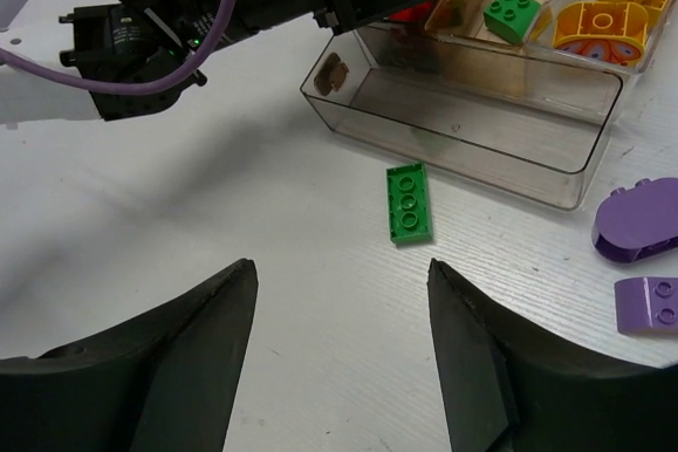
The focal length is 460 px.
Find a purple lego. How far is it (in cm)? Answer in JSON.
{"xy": [656, 305], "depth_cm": 27.4}
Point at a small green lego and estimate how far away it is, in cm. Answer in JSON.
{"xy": [509, 15], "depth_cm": 38.0}
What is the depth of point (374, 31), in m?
0.389
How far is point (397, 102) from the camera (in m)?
0.420
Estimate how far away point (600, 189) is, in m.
0.330
